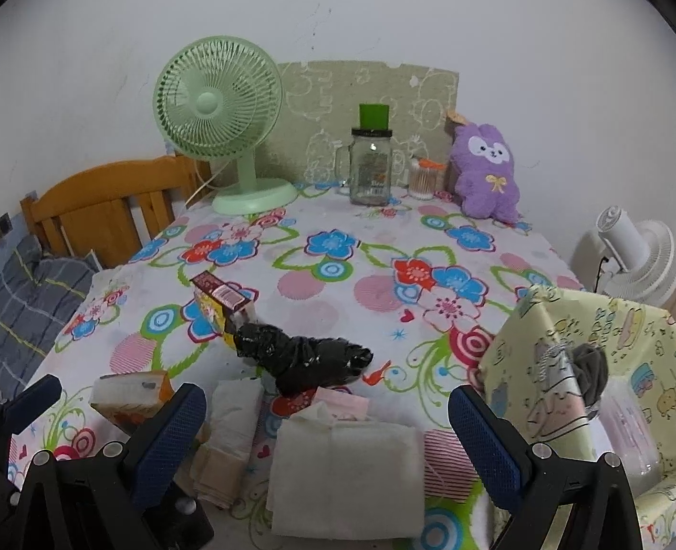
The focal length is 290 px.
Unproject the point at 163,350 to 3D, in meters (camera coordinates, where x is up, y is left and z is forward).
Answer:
(-0.069, 0.167, 0.239)

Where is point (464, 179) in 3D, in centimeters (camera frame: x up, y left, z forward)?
(18.5, -23.9, 50.0)

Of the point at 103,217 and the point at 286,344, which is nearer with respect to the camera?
the point at 286,344

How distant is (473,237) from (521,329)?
0.312 m

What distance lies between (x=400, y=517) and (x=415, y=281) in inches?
9.91

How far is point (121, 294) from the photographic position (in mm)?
309

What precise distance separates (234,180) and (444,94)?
516 millimetres

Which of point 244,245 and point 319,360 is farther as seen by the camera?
point 244,245

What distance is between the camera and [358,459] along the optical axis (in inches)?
5.33

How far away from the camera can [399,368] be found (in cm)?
22.8

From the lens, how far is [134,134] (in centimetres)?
57.3

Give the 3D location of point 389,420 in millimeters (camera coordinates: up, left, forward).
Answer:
(-102, -37, 189)

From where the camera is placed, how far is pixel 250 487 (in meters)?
0.144

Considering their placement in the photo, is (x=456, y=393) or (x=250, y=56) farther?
(x=250, y=56)

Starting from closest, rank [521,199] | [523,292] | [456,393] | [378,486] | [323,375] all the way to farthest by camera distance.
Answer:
[456,393], [378,486], [323,375], [523,292], [521,199]

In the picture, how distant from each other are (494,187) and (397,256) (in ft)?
0.889

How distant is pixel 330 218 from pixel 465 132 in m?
0.336

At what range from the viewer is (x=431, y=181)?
1.783 ft

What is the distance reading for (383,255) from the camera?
374 millimetres

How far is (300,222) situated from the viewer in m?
0.464

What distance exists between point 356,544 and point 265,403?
12.2 cm

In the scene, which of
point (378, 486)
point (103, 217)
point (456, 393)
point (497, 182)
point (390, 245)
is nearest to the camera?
point (456, 393)

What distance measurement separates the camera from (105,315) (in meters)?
0.279
